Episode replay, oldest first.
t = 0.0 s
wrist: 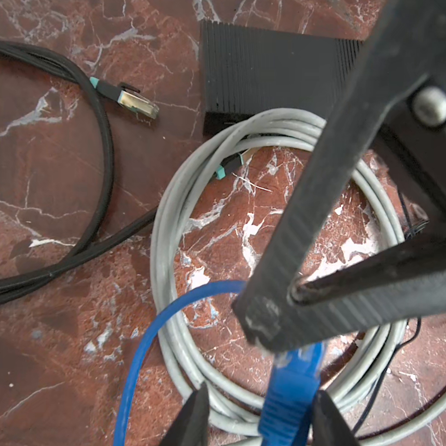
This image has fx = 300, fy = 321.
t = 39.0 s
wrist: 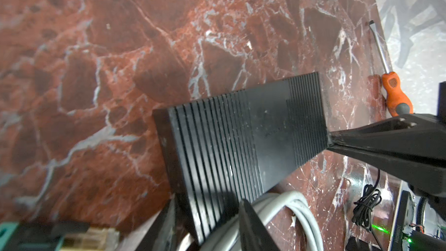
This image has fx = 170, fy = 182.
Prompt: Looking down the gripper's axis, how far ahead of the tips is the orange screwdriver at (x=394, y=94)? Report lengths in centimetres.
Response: About 22.5 cm along the axis.

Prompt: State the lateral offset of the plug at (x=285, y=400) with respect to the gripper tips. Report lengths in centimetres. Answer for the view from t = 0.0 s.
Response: Probably 0.8 cm to the right.

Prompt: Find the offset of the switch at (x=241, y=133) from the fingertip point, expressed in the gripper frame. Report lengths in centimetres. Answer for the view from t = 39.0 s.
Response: You'd move 2.1 cm to the right, 3.4 cm up and 2.2 cm forward.

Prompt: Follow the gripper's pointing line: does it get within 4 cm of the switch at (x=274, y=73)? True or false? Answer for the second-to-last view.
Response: False

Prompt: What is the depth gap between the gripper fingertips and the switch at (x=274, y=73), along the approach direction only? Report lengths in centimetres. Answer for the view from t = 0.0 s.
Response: 17.9 cm in the pointing direction.

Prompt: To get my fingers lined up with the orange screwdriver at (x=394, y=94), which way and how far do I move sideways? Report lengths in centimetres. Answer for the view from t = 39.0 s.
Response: My estimate is 35.2 cm to the right.

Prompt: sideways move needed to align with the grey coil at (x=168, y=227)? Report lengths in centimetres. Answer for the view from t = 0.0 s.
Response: Estimate: 5.2 cm to the left.

